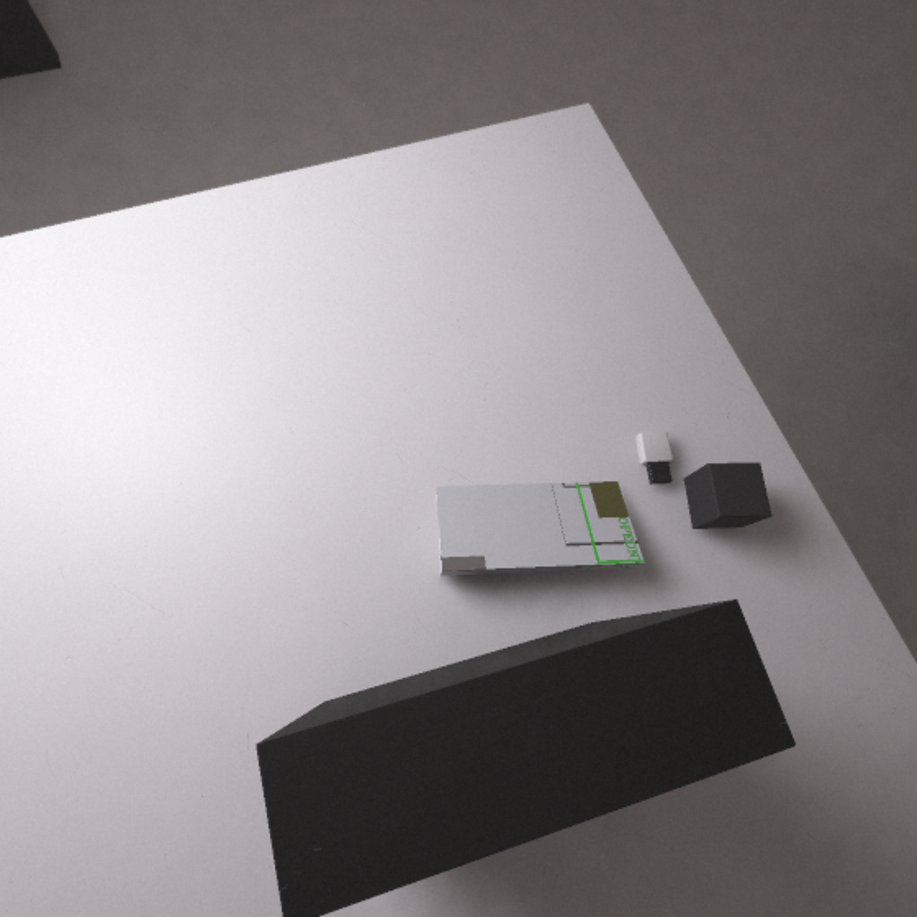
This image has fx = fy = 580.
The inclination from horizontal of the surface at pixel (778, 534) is 0°.
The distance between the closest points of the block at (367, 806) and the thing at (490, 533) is 1 inch.
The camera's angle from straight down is 19°.
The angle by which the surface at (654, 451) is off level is 1°.
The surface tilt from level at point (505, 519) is 22°.
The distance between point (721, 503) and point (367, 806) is 9 inches.
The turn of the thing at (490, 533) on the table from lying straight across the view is 3°.
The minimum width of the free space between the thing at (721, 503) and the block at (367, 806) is 3 inches.
